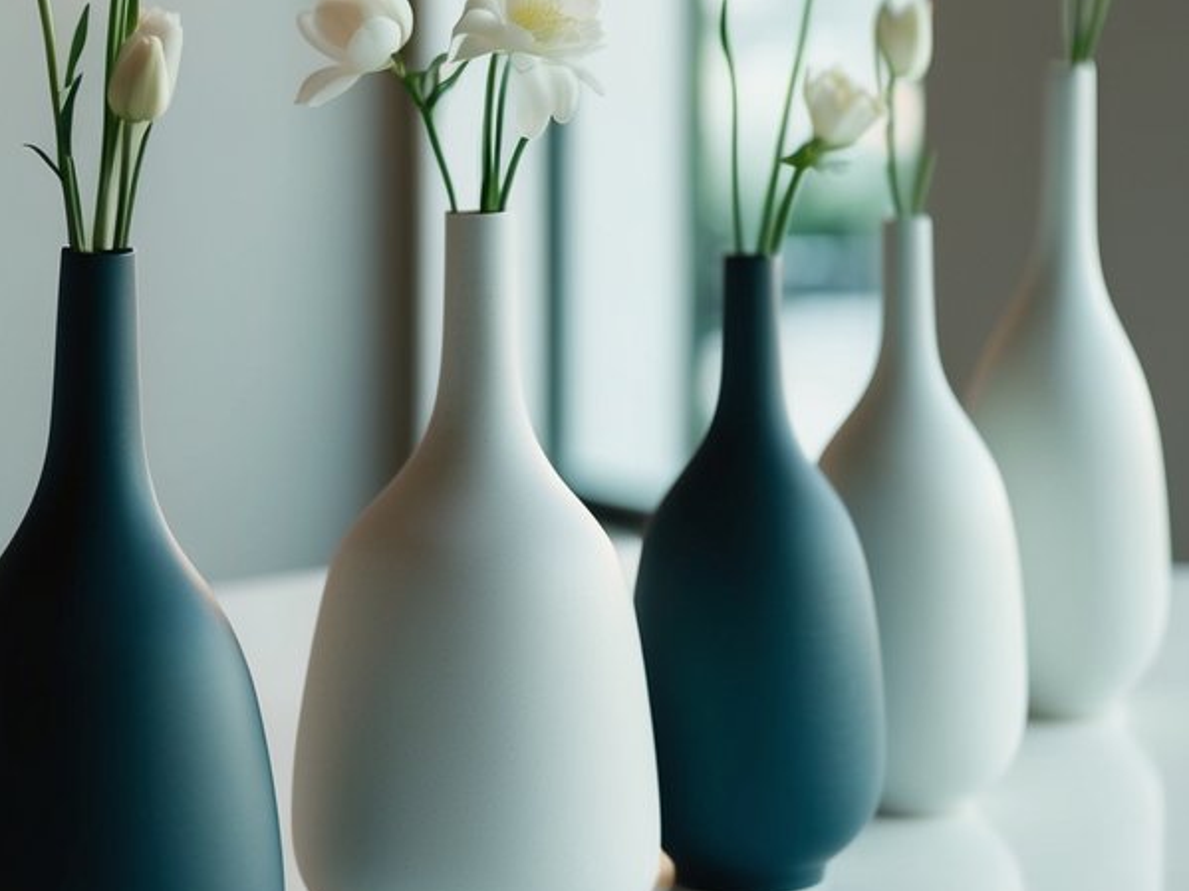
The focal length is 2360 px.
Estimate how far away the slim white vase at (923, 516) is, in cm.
105.9
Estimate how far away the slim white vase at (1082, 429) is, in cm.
122.6
